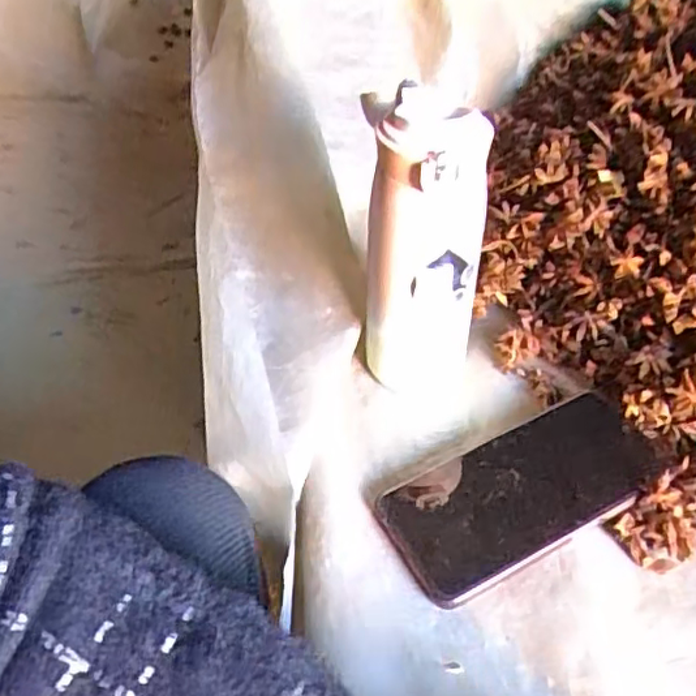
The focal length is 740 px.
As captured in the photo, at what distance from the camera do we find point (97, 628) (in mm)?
262

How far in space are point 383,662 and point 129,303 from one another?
1.008 m

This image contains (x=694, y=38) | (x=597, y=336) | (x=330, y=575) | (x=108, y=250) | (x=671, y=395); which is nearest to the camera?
(x=330, y=575)

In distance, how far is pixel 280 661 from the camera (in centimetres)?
27.8

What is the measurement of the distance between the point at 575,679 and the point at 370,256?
0.262 meters

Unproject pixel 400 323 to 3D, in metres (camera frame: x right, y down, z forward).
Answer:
(0.033, -0.015, 0.466)

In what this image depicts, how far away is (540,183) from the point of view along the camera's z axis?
55.6cm

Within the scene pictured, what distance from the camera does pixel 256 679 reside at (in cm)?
26.9

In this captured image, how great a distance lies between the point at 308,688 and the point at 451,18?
56.0 cm

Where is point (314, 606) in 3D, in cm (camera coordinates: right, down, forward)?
(-1.8, 13.7, 39.1)

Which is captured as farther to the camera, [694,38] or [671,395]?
[694,38]

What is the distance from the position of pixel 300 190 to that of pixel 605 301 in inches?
9.02

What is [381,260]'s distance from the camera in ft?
1.461

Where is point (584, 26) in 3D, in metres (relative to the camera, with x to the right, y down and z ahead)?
(0.215, -0.292, 0.673)

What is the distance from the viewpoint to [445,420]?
0.486 metres

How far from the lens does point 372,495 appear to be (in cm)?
43.8

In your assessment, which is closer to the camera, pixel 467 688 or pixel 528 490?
pixel 467 688

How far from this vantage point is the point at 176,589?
0.284 metres

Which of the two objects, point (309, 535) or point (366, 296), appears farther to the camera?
point (366, 296)

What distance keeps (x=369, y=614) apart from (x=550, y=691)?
0.313ft

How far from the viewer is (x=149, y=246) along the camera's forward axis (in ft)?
4.429

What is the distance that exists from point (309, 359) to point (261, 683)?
0.806ft

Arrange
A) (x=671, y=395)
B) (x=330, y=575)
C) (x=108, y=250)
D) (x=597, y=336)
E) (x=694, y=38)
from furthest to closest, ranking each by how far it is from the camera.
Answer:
(x=108, y=250) > (x=694, y=38) > (x=597, y=336) > (x=671, y=395) > (x=330, y=575)
